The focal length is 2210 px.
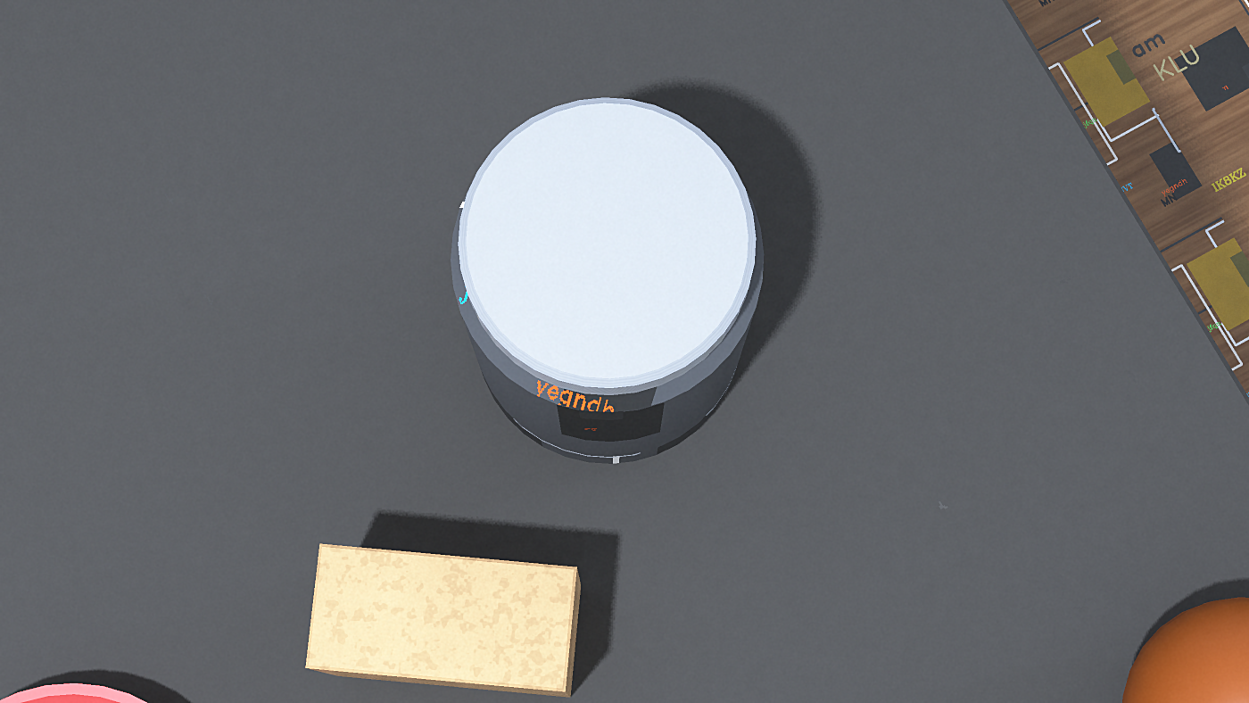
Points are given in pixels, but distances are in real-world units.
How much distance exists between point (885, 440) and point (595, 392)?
0.477 ft

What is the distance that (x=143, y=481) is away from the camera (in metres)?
0.649

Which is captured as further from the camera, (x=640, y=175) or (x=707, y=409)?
(x=707, y=409)

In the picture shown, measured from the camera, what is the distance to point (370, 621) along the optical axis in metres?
0.573

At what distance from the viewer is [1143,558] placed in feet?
2.121

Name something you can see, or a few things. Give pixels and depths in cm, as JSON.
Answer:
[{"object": "box", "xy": [444, 620], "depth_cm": 57.3}]

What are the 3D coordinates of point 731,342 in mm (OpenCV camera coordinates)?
(26, -2, 546)

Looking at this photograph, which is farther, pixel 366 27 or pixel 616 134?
pixel 366 27

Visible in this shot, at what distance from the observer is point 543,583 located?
1.885 ft

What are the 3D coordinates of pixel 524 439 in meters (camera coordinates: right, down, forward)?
(-0.030, 0.026, 0.652)

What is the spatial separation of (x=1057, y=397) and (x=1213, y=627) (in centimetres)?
9.3

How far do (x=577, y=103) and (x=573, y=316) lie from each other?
0.173 ft

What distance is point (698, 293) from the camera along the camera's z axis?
1.737 feet

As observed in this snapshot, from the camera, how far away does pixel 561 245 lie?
0.531 meters

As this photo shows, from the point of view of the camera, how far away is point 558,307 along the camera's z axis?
1.735 ft

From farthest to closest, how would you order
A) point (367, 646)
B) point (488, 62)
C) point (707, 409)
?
point (488, 62)
point (707, 409)
point (367, 646)

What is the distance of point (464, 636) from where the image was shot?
0.572m

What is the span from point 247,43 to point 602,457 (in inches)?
6.69
